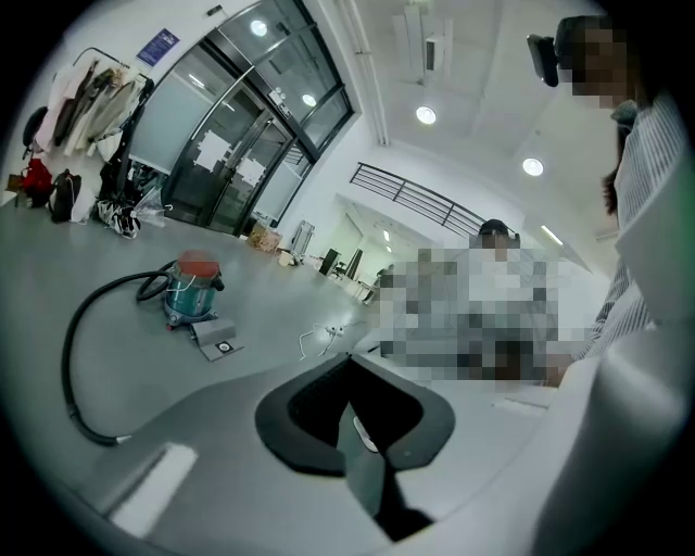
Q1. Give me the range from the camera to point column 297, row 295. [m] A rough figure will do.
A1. 2.4 meters

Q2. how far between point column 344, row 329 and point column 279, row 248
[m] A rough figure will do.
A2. 3.1 meters

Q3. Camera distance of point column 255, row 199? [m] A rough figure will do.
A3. 3.1 meters

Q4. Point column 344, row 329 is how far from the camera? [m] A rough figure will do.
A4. 2.2 meters

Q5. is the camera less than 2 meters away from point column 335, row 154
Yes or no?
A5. no

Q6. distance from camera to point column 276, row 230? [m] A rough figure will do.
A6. 3.8 meters

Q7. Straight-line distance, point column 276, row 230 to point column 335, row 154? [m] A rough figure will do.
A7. 2.6 meters

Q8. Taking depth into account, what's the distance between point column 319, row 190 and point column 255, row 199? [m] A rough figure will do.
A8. 1.9 meters

